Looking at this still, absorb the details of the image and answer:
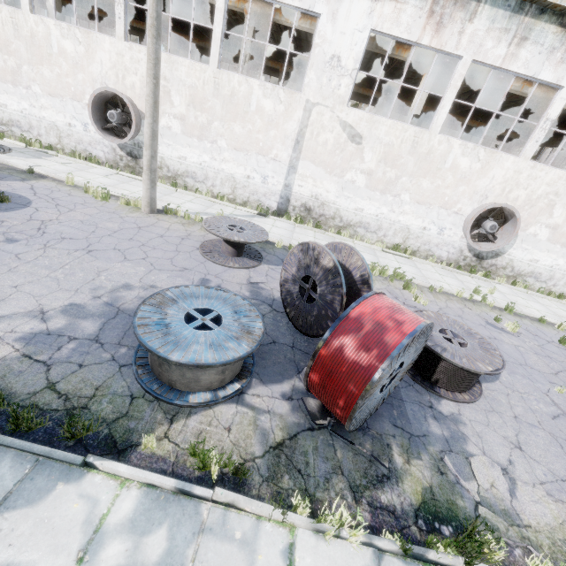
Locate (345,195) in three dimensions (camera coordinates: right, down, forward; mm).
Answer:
(3014, -4211, 13680)

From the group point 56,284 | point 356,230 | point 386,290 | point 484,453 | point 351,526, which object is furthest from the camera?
point 356,230

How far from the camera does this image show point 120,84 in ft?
41.7

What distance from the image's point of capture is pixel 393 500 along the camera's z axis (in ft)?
12.5

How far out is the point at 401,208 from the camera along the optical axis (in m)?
13.6

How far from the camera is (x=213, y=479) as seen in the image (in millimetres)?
3434

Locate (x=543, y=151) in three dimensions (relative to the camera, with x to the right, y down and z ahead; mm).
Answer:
(21038, -10608, 22859)

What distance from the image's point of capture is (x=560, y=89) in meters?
11.1

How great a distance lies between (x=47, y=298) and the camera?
5422mm

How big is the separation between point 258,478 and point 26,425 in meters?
2.84

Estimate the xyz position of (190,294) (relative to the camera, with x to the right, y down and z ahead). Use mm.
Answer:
(-1698, 219, 5199)

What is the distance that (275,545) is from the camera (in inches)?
122

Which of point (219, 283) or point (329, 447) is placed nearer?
point (329, 447)

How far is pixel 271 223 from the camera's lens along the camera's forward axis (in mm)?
13273

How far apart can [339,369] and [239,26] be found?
29103 mm

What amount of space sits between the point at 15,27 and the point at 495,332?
2260 cm

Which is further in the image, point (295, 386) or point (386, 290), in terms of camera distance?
point (386, 290)

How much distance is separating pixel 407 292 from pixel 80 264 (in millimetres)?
9904

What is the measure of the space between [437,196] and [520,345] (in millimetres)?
7403

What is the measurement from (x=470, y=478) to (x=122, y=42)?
18.1 metres

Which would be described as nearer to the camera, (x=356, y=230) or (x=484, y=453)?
(x=484, y=453)

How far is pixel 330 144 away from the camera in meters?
12.8

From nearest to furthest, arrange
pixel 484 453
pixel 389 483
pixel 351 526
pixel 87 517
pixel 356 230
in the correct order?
pixel 87 517
pixel 351 526
pixel 389 483
pixel 484 453
pixel 356 230
